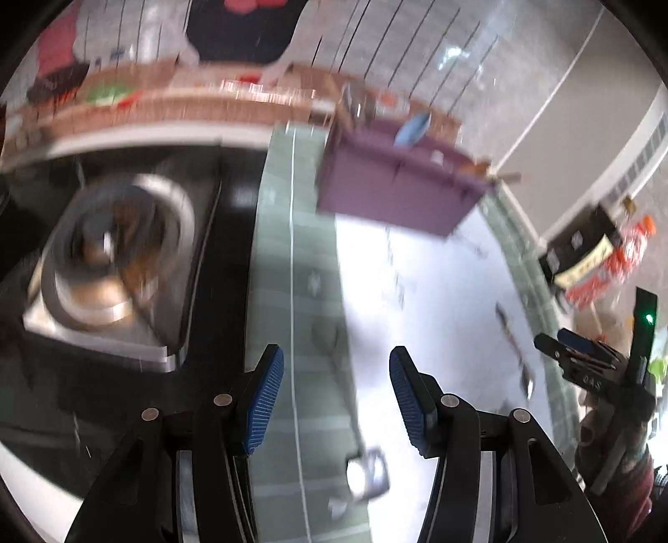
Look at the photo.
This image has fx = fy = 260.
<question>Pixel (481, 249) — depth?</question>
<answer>approx. 35.0 centimeters</answer>
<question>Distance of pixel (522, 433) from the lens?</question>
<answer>approx. 5.2 centimeters</answer>
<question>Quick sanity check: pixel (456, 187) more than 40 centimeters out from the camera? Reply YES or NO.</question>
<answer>NO</answer>
